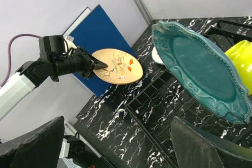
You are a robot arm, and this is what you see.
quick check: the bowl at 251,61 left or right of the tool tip Right.
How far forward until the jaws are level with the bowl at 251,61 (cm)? 13.0 centimeters along the approach axis.
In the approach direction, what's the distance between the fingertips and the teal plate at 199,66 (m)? That'd be 0.149 meters.
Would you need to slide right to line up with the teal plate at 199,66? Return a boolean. True
